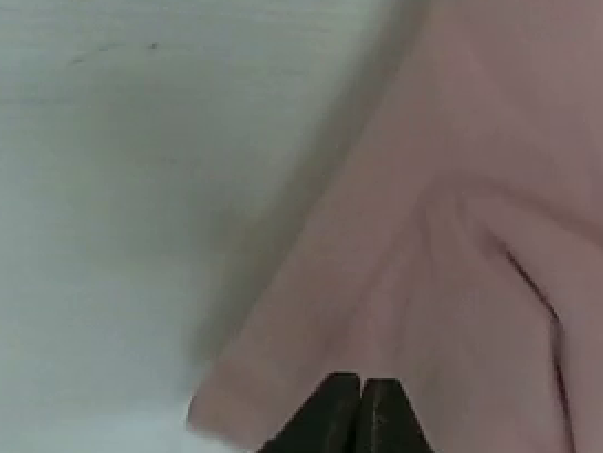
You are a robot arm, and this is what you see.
Verify: the point at <71, 436> has smaller depth from the camera than the point at <3, 74>. True or false? Answer: False
Tell me how far into the scene the point at <473, 202> sits, measured from the camera. Reply in plain English. Answer: Relative to the camera, the point at <473, 202> sits at a depth of 7.3 in.
What's the z-distance of the point at <392, 20> from the camera? Reply in plain English. Answer: The estimated depth of the point at <392, 20> from the camera is 6.5 in.
Give me the range from the camera to the point at <23, 321>. Reply in plain English. Answer: The point at <23, 321> lies at roughly 7.9 in from the camera.
The point at <352, 133> — depth? Reply in plain English. Answer: The estimated depth of the point at <352, 133> from the camera is 7.1 in.
In this picture, how far from the camera is the point at <80, 146>? Reply in plain English. Answer: As far as I can tell, the point at <80, 146> is 6.9 in from the camera.
Estimate, in the real 3D scene, the distance from the point at <392, 20> to the point at <23, 321>. Reply in plain English. Answer: The segment joining the point at <392, 20> and the point at <23, 321> has a length of 4.2 in.
